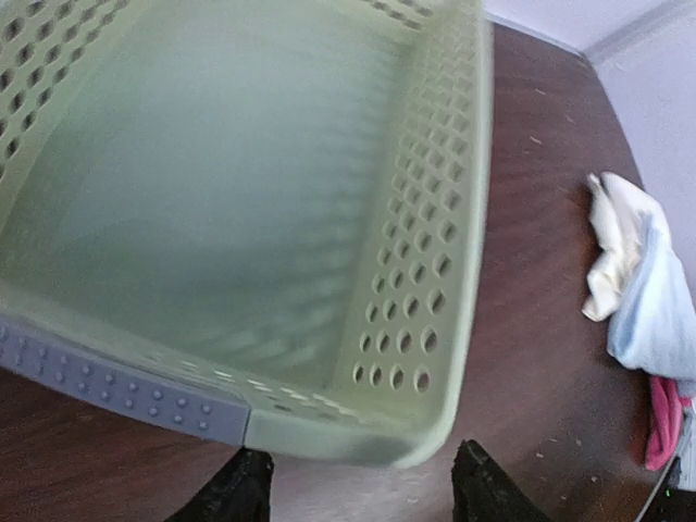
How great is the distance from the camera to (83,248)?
0.455 ft

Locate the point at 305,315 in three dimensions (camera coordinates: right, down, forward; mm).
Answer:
(-27, 22, 184)

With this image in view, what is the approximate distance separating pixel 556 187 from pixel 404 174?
210 mm

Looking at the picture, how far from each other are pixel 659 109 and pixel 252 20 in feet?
2.142

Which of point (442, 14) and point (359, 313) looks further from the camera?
point (442, 14)

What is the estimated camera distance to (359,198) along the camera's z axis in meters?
0.210

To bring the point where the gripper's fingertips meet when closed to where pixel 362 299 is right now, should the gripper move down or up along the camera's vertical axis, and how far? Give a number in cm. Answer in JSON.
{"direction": "up", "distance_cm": 3.8}

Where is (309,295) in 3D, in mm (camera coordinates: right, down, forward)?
(-25, 12, 187)

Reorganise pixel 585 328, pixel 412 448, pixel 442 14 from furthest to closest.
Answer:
pixel 585 328 > pixel 442 14 > pixel 412 448

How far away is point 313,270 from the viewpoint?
190 millimetres

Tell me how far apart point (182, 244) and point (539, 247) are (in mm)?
273

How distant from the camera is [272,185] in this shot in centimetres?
18.7

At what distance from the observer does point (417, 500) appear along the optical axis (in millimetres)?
198

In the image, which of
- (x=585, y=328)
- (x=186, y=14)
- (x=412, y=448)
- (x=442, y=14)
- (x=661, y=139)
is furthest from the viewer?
(x=661, y=139)

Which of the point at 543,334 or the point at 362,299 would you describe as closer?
the point at 362,299

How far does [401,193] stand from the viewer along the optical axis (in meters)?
0.194

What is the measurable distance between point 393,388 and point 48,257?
0.558ft

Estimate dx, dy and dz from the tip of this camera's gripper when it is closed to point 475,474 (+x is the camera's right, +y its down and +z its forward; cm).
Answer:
(2.7, -0.5, -1.9)

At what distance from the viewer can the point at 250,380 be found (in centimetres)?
15.3

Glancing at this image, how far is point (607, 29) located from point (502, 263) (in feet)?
1.743

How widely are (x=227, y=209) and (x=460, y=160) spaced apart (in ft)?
0.379

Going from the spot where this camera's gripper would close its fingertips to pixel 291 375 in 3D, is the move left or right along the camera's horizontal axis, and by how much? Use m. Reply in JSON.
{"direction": "left", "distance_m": 0.034}

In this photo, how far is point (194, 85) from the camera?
17.5 centimetres

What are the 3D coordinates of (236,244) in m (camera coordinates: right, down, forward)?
(-0.060, -0.014, 0.174)

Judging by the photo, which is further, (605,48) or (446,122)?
(605,48)

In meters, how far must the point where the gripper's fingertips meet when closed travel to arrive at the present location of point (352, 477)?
0.110

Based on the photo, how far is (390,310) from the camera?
16.8cm
